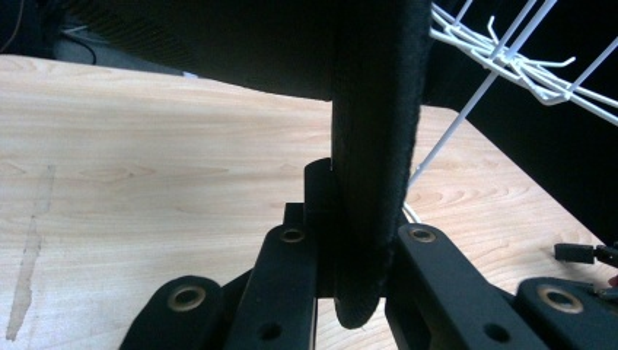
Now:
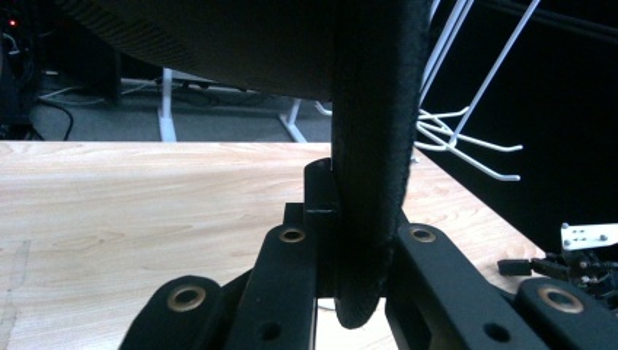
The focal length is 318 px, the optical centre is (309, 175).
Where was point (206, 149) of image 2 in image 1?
[242, 91]
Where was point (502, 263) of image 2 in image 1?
[559, 246]
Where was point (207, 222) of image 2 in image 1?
[245, 168]
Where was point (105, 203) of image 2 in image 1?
[135, 135]
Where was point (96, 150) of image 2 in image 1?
[126, 79]
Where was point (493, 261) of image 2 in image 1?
[547, 244]
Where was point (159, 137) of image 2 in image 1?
hidden
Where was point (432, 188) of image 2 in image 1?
[480, 160]
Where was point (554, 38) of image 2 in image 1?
out of view
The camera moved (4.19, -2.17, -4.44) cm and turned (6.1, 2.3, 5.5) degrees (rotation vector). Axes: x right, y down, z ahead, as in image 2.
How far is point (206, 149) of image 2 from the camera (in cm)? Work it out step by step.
Same point in image 1: (242, 91)
Lens distortion: small
With the camera's turn undone = (242, 91) rotated by (-6.1, -2.3, -5.5) degrees = (224, 133)
Shift in x = 224 - 206 = 18 px
Pixels from centre = 224 - 309 = -85 px
Depth = (focal length * move right - pixels from centre * move ahead) / shift = (318 * 4.19 - (-85) * (-4.44)) / 18 = (1332.42 - 377.4) / 18 = 955.02 / 18 = 53.1 cm
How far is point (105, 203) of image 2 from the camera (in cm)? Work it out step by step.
Same point in image 1: (135, 135)
Lens distortion: small
With the camera's turn undone = (135, 135) rotated by (-6.1, -2.3, -5.5) degrees = (117, 186)
Shift in y = 186 - 203 = -17 px
Pixels from centre = 186 - 175 = 11 px
Depth = (focal length * move down - pixels from centre * move ahead) / shift = (318 * (-2.17) - 11 * (-4.44)) / (-17) = (-690.06 - (-48.84)) / (-17) = -641.22 / (-17) = 37.7 cm
